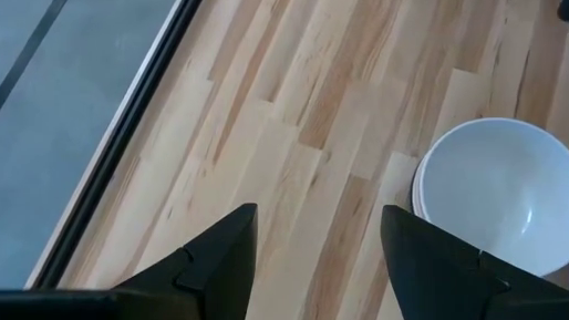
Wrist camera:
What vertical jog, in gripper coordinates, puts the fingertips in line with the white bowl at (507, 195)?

down 11.5 cm

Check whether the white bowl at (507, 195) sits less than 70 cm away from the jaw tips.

yes

